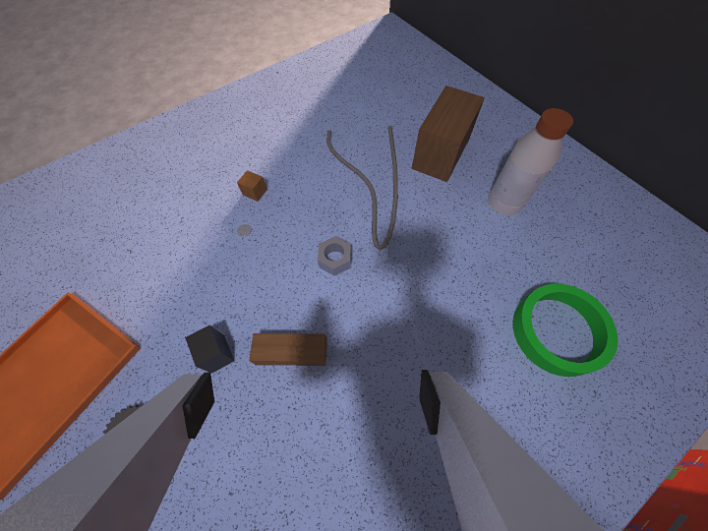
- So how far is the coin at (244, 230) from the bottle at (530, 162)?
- 34.8 cm
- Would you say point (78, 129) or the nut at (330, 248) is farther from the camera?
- Point (78, 129)
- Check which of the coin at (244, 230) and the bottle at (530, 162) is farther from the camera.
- The coin
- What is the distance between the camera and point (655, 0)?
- 35.6 cm
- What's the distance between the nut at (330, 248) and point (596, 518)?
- 36.5 cm
